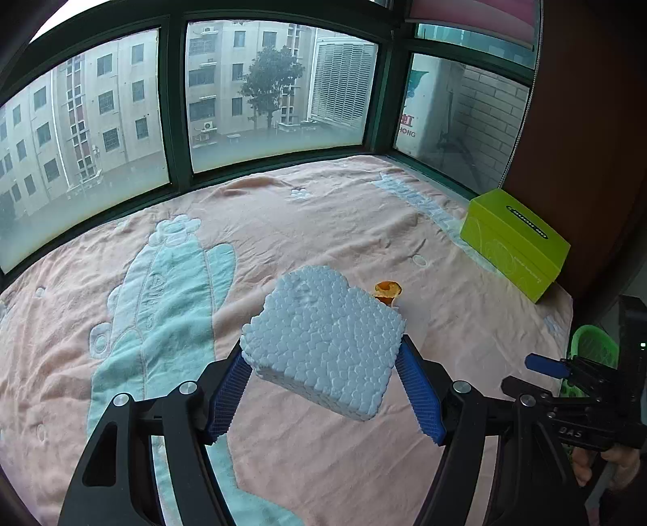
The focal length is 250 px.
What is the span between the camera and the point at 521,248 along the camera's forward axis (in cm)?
31.6

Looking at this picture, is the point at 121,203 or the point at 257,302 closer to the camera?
the point at 257,302

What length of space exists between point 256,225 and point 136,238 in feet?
0.739

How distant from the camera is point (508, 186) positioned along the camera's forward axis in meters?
0.405

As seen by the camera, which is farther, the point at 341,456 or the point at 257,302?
the point at 257,302

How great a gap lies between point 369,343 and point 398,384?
0.158m

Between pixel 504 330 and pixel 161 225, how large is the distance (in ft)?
1.917

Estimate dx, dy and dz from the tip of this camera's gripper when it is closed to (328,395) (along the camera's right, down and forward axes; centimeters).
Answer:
(0.2, 1.2, -4.1)

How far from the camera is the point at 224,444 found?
0.557 ft

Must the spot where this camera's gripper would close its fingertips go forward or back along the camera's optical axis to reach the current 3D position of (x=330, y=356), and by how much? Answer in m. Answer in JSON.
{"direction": "back", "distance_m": 0.033}

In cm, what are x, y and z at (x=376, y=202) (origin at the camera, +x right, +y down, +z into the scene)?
(10.9, -14.9, 48.7)

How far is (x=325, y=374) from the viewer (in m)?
0.093

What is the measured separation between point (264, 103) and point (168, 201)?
1.056ft

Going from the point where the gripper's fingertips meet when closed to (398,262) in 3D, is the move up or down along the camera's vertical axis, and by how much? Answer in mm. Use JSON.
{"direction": "up", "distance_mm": 54}

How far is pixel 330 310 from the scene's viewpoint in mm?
109

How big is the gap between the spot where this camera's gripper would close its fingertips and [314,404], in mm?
114

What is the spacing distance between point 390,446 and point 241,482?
0.135 m

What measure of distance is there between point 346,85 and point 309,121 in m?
0.168

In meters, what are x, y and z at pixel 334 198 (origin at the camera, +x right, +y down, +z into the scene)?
(0.023, -0.152, 0.481)

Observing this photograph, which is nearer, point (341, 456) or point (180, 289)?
point (341, 456)

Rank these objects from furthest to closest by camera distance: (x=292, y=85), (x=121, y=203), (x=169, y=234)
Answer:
(x=292, y=85)
(x=121, y=203)
(x=169, y=234)

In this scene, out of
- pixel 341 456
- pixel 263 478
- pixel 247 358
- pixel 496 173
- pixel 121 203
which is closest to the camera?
pixel 247 358

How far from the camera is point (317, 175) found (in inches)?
21.79

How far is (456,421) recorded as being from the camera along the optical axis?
6.2cm

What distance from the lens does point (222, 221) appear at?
398 mm

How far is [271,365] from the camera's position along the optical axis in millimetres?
92

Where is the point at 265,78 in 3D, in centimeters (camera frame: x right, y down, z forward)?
(-13.4, -46.1, 43.8)
